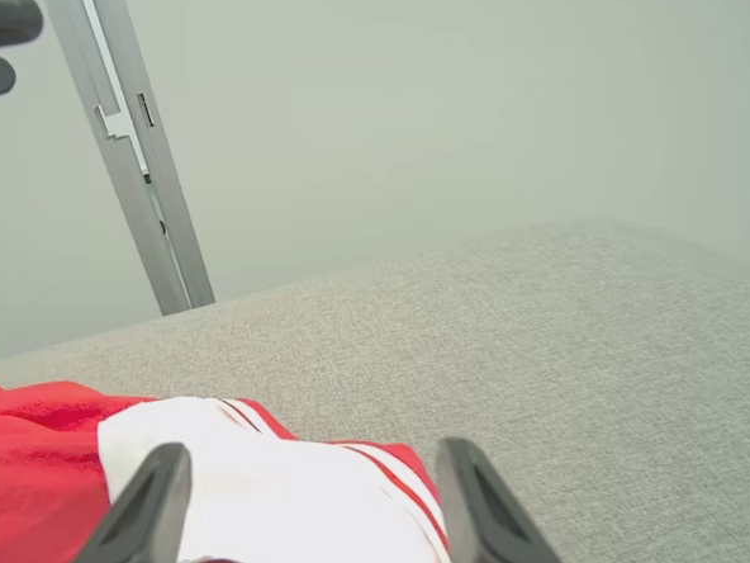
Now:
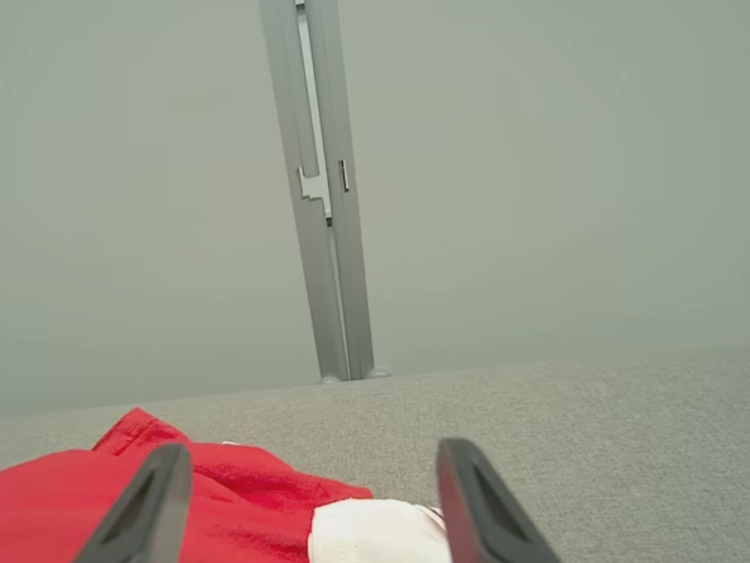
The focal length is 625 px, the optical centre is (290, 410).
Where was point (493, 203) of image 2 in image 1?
[300, 124]
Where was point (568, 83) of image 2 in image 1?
out of view
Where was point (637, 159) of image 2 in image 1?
[426, 66]
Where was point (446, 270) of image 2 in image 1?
[268, 197]
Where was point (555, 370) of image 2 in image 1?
[360, 271]
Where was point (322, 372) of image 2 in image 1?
[166, 316]
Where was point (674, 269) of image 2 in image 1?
[475, 170]
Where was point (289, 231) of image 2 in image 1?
[103, 175]
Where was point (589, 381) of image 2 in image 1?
[389, 275]
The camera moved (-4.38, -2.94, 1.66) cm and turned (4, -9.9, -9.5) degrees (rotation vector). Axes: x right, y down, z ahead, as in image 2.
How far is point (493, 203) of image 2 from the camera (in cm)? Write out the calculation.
Same point in image 1: (300, 124)
Lens distortion: small
Without the rotation = (300, 124) rotated by (-4, 9.9, 9.5) degrees = (451, 183)
Disparity in x = 451 - 493 = -42 px
Pixels from centre = 451 - 290 = 161 px
Depth = (focal length * move right - pixels from centre * move ahead) / disparity = (625 * (-4.38) - 161 * 1.66) / (-42) = (-2737.5 - 267.26) / (-42) = -3004.76 / (-42) = 71.5 cm
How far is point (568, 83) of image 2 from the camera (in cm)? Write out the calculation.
Same point in image 1: out of view, so can't triangulate
Depth by eye ~ 65.0 cm
